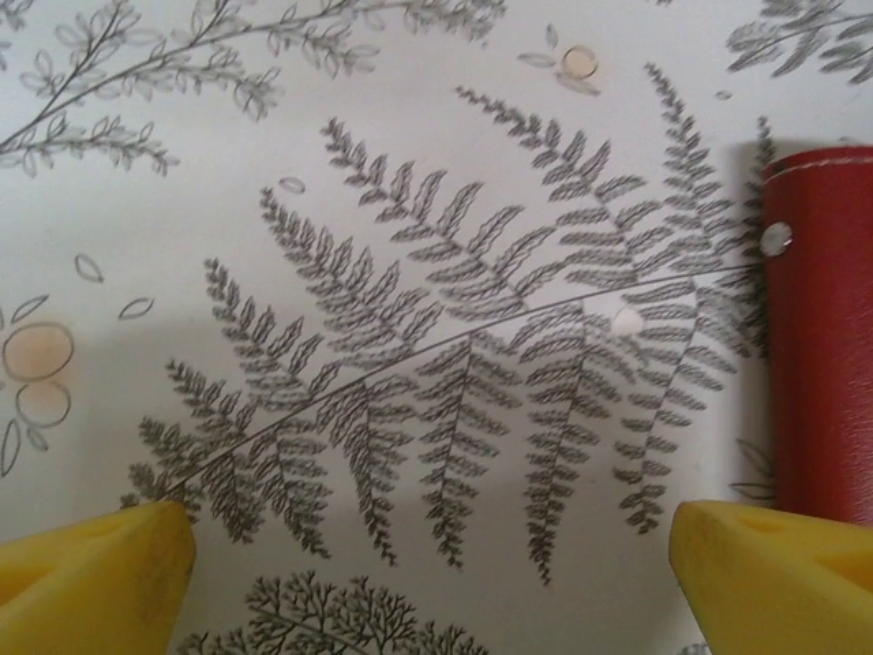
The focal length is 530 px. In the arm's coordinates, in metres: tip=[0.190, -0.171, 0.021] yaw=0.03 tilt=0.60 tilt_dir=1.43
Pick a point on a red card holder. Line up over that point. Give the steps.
Red card holder: at (820, 190)
Spot straight below the gripper: (445, 511)
Gap right in the image ≈ 0.069 m
Gap up in the image ≈ 0.059 m
Image right, in the arm's axes = (cos(yaw), sin(yaw)) = (cos(0.03), sin(0.03)) = (1.000, 0.030)
Image up, in the arm's axes = (-sin(yaw), cos(yaw)) = (-0.030, 1.000)
Move = gap right · image right + gap up · image up = 0.069 · (1.000, 0.030) + 0.059 · (-0.030, 1.000) = (0.067, 0.061) m
New position = tip + move = (0.190, -0.171) + (0.067, 0.061) = (0.257, -0.110) m
Distance to move = √(0.067² + 0.061²) = 0.091 m
Lined up to begin with (within 0.02 m)? 0.091 ≥ 0.02, so no
